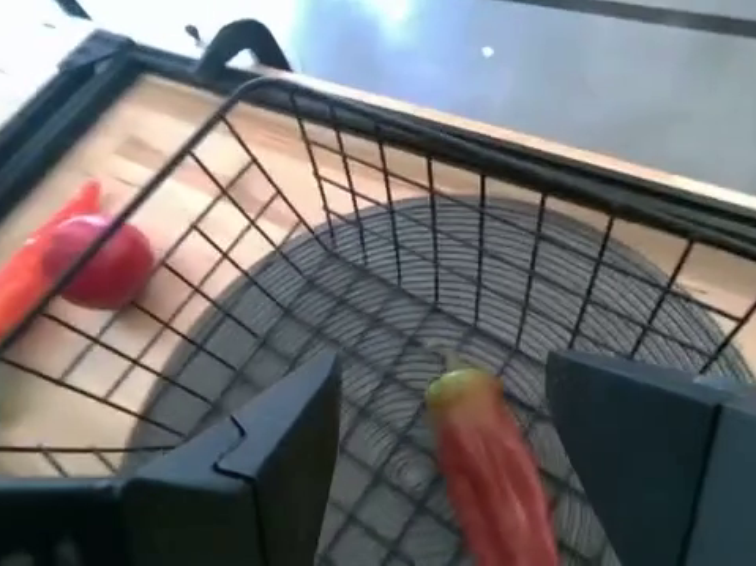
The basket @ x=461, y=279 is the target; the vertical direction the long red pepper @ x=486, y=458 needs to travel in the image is up.
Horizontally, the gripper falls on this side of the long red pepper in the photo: left
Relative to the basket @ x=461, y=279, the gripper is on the left.
